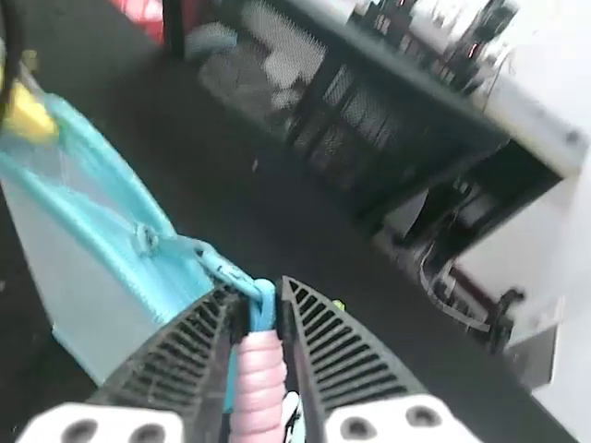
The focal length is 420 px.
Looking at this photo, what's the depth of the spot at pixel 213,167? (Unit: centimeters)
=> approximately 47.6 cm
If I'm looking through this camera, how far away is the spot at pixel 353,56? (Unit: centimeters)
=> approximately 47.9 cm
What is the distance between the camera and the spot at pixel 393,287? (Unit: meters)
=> approximately 0.478 m
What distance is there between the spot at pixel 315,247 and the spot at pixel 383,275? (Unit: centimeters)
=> approximately 8.9 cm
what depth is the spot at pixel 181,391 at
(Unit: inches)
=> approximately 3.4 in
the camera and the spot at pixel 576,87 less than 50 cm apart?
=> no
